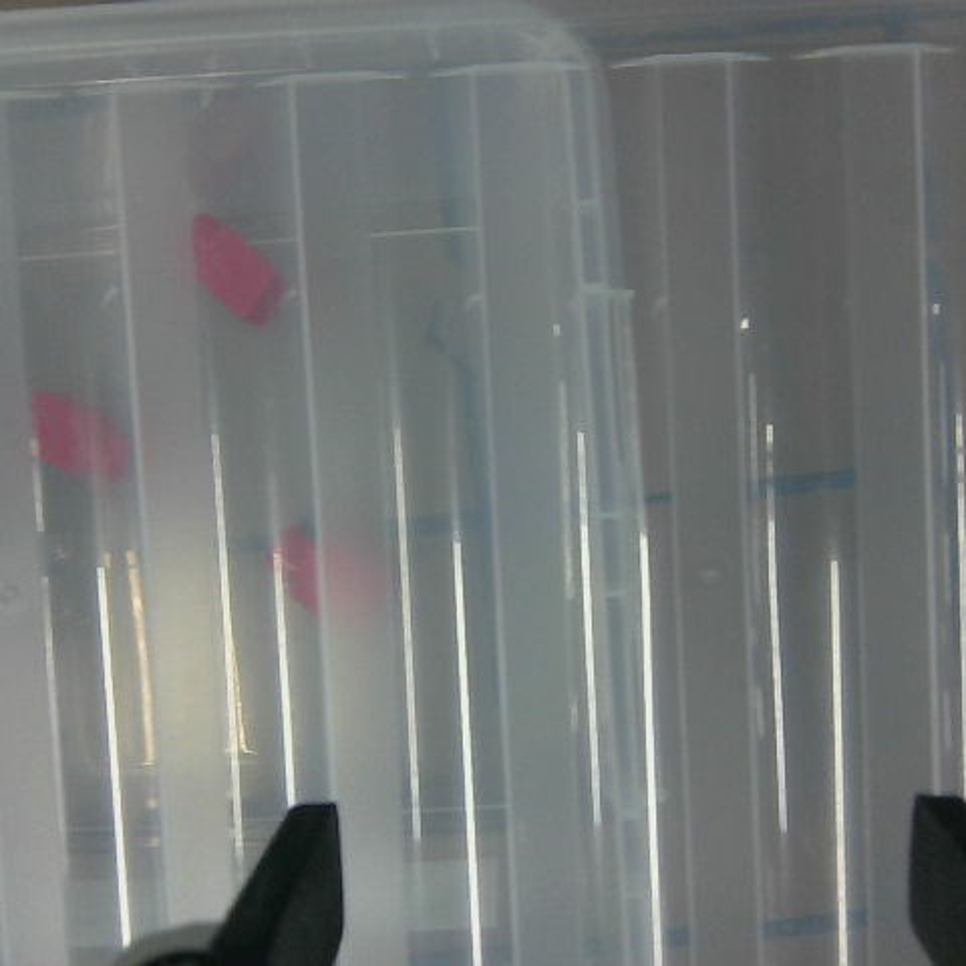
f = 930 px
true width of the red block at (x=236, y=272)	21 millimeters
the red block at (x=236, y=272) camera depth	311 millimeters
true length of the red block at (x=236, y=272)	36 millimeters
